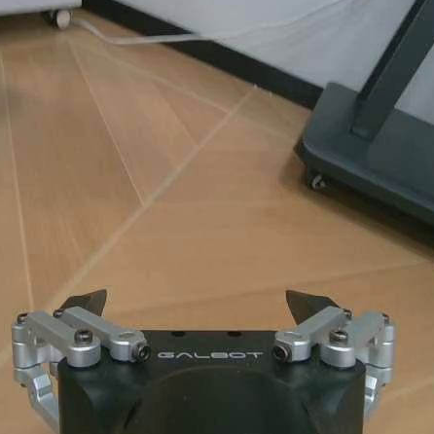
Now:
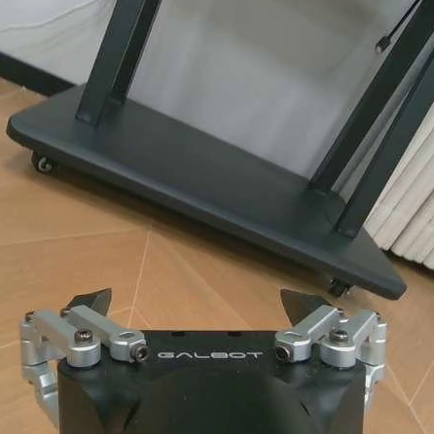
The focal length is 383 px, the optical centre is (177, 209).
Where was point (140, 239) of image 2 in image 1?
[432, 277]
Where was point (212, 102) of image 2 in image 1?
out of view
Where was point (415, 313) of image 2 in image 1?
out of view
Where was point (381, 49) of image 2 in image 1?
out of view
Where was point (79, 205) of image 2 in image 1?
[359, 231]
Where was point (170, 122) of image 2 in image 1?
[427, 128]
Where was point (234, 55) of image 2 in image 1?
out of view
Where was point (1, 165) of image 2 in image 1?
[277, 182]
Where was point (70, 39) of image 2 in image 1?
[315, 36]
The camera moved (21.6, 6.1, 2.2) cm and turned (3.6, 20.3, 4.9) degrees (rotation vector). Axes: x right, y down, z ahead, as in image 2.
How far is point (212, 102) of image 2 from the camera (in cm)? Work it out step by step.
Match in image 1: out of view, so can't triangulate
Estimated depth ≈ 96.1 cm
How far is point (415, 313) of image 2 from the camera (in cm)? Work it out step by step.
Match in image 1: out of view, so can't triangulate
Estimated depth ≈ 77.0 cm
